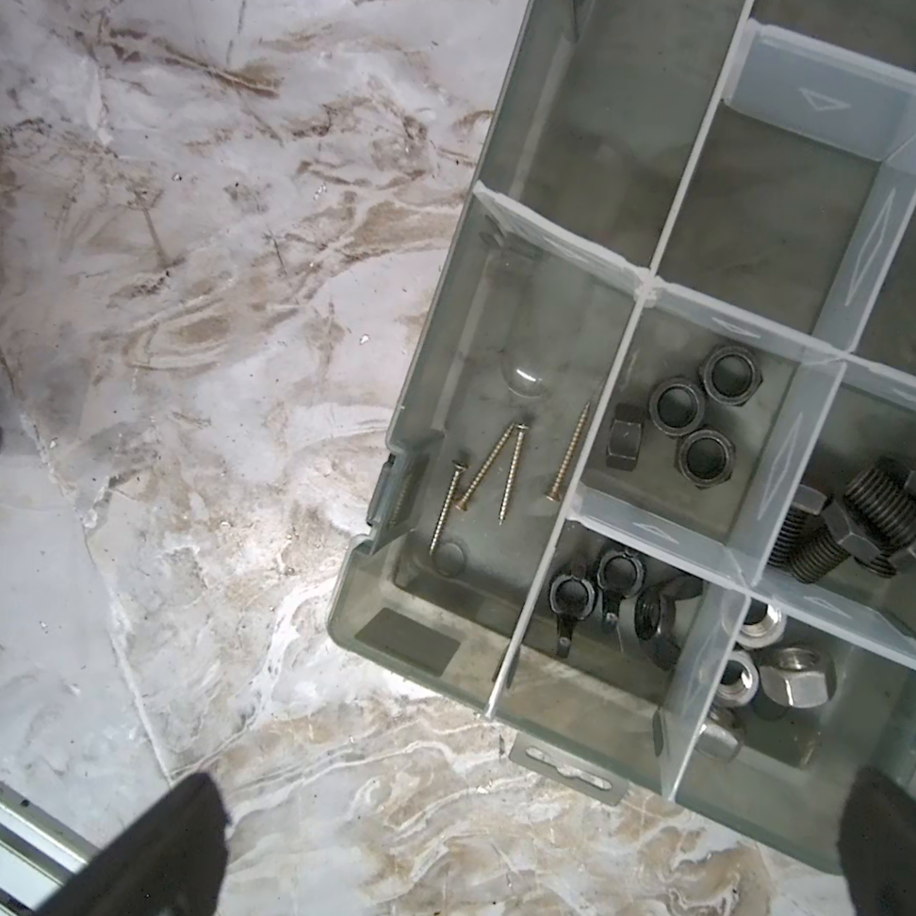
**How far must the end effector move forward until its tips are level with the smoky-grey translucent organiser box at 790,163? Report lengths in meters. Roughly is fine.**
Approx. 0.19 meters.

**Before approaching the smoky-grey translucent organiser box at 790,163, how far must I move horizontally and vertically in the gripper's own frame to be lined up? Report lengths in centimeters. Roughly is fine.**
10 centimeters right; 7 centimeters up.

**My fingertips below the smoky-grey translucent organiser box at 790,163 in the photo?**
Yes.

